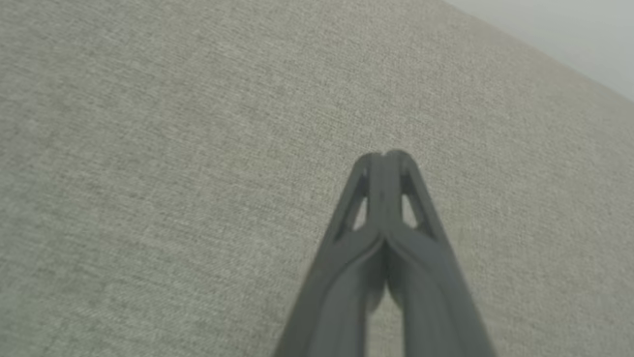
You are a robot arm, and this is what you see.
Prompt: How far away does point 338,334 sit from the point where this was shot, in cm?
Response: Approximately 6.8 centimetres

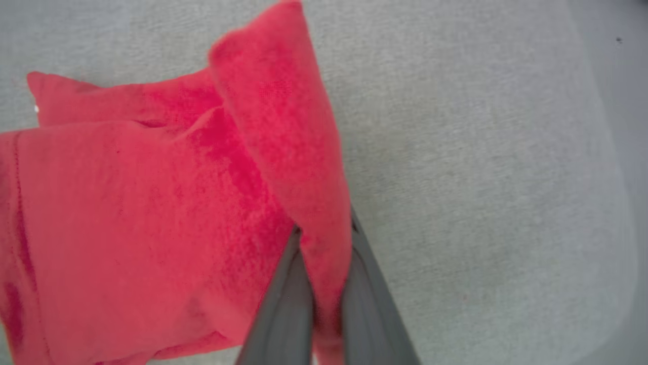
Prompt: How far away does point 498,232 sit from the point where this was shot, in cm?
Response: Approximately 14.8 centimetres

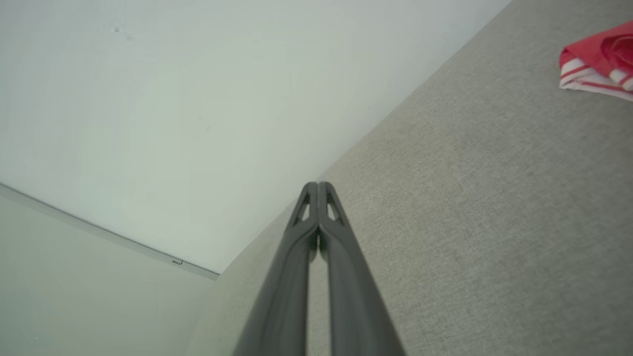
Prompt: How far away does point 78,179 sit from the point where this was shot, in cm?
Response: Approximately 76.8 centimetres

